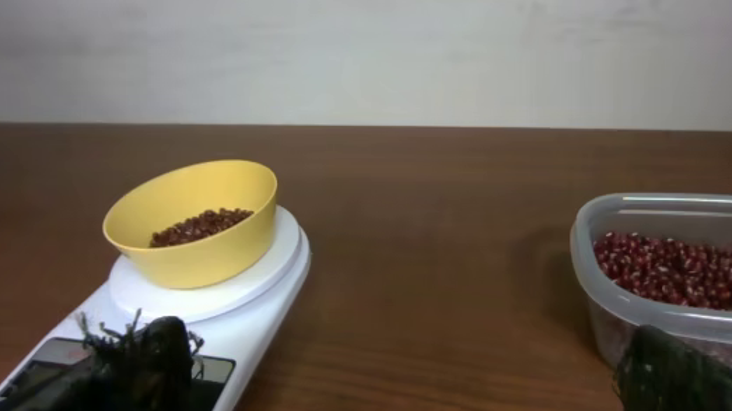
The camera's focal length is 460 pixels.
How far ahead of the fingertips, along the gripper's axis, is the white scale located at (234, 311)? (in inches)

Approximately 6.9 inches.

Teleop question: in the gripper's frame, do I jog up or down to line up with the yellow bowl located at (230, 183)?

Down.

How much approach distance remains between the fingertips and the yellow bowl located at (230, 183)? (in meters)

Approximately 0.275 meters.

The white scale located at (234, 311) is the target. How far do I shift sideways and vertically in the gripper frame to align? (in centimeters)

Left: 12.4 centimeters, down: 14.4 centimeters.

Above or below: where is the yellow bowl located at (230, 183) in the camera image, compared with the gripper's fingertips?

Above.

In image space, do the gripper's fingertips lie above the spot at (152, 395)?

Yes.

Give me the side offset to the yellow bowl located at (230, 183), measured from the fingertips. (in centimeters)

Left: 15.6 centimeters.

